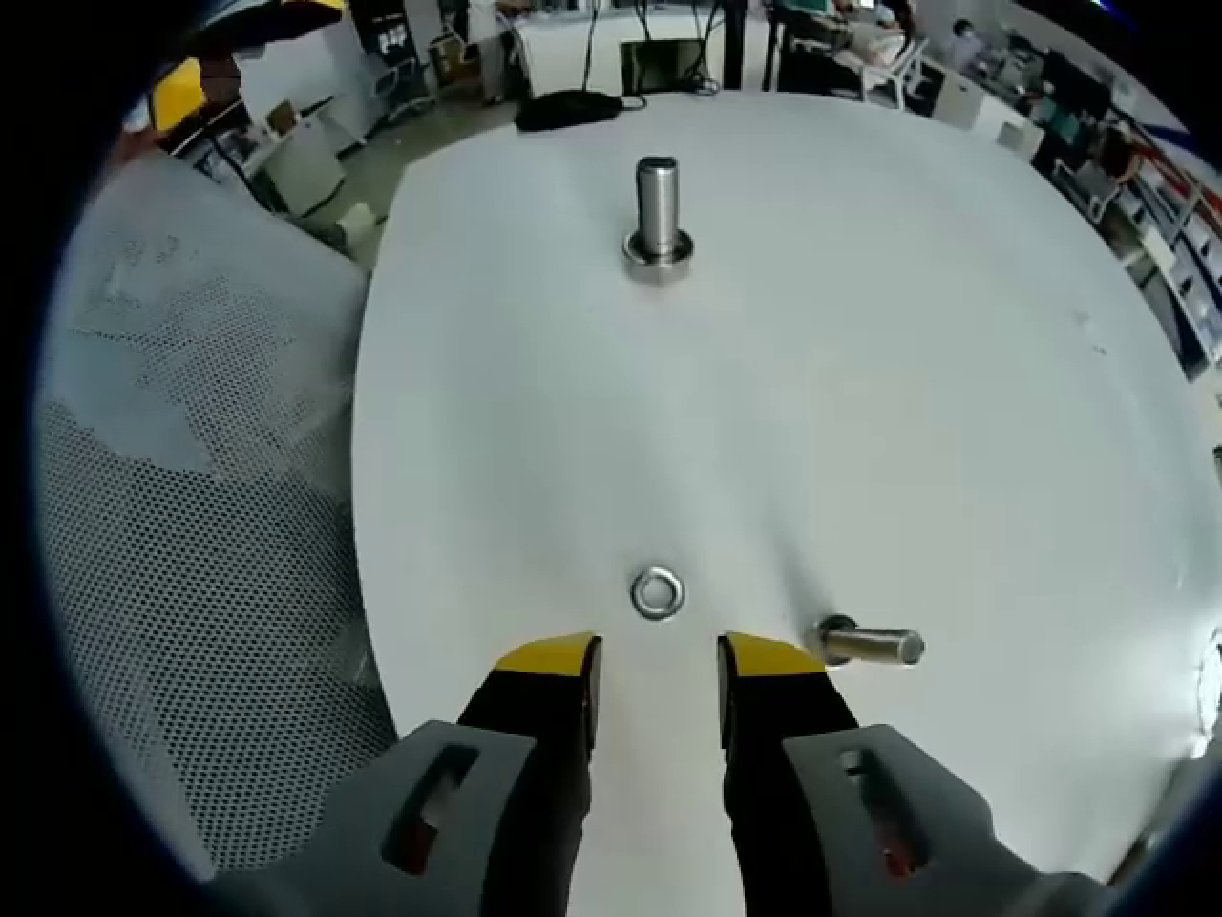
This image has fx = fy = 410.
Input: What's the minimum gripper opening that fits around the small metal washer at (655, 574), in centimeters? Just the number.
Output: 2.0
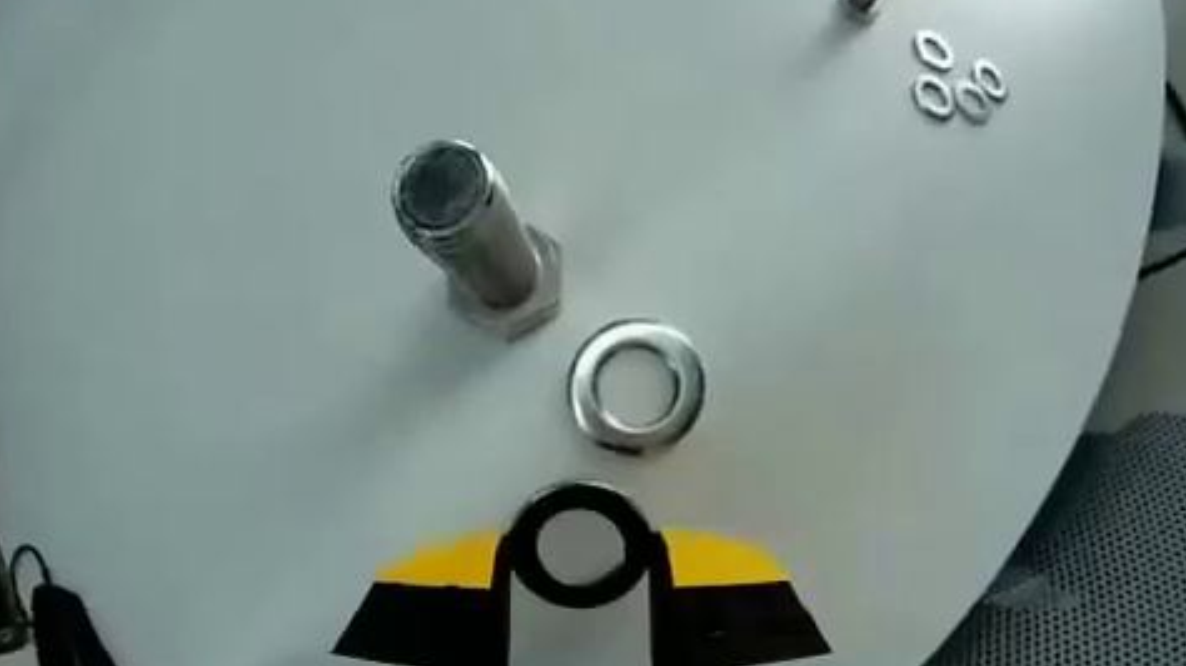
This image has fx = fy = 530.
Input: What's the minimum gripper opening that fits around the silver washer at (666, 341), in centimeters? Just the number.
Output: 3.7
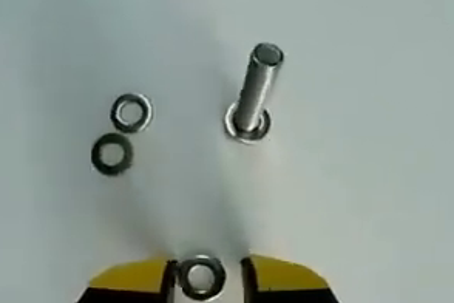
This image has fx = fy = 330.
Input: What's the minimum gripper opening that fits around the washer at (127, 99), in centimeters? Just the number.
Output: 2.0
